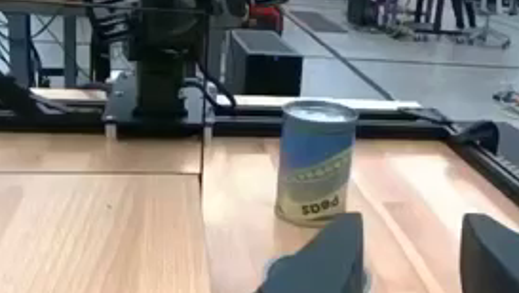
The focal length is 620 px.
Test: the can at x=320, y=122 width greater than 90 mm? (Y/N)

N

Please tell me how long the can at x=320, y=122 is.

111 mm

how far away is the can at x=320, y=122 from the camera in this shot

528 mm

